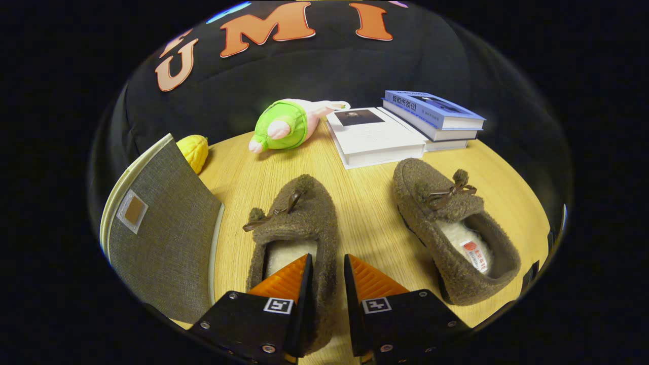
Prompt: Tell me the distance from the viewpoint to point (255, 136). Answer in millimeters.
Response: about 317 mm

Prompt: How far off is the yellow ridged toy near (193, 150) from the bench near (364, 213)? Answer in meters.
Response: about 0.451 m

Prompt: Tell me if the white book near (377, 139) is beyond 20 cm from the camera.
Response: yes

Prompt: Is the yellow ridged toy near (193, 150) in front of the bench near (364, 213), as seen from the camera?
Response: no

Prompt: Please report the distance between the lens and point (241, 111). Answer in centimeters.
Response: about 52.2 cm

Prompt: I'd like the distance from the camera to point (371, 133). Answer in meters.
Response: about 0.311 m

